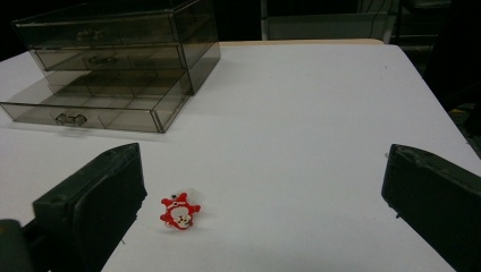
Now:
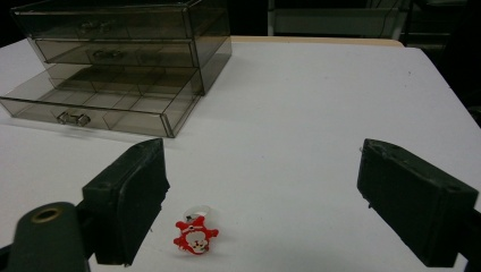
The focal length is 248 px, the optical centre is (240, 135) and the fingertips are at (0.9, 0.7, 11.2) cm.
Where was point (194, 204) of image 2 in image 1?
[180, 187]
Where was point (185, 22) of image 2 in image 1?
[172, 27]
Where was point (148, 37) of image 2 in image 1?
[139, 42]
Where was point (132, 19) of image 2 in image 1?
[123, 26]
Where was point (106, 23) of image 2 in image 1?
[99, 31]
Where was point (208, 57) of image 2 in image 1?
[195, 59]
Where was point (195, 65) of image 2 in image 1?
[183, 66]
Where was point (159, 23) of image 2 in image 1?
[149, 29]
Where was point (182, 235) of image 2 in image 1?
[167, 211]
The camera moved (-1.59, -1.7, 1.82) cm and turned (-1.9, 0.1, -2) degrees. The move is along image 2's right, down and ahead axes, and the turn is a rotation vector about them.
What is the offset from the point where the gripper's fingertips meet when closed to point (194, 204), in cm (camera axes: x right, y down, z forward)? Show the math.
Match in image 1: (180, 187)
Lens distortion: small
With the camera's turn undone = (180, 187) rotated by (1.9, -0.1, 2) degrees = (178, 176)
Shift in y = 176 - 204 = -28 px
Pixels from centre = 176 - 135 = 41 px
Depth = (focal length × move down - pixels from centre × move ahead) / shift = (248 × (-1.7) - 41 × 1.82) / (-28) = (-421.6 - 74.62) / (-28) = -496.22 / (-28) = 17.7 cm
Right of the camera = (x - centre x) × depth / focal length = (194 - 240) × 17.7 / 248 = -3.3 cm
Down from the camera = (y - centre y) × depth / focal length = (204 - 135) × 17.7 / 248 = 4.9 cm
Offset = (right, down, depth) - fingertips = (-3.3, 4.9, 17.7) - (0.9, 0.7, 11.2) = (-4.2, 4.2, 6.5) cm
Between the fingers? no
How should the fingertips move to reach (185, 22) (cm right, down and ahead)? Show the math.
Match in image 1: (172, 27)
Lens distortion: small, but the shift is too small to rely on once the turn is undone
Depth by eye ≈ 25.3 cm
Right of the camera ≈ -5.6 cm
Down from the camera ≈ -11.7 cm
Offset = (right, down, depth) - fingertips = (-5.6, -11.7, 25.3) - (0.9, 0.7, 11.2) = (-6.5, -12.4, 14.1) cm
Between the fingers? no
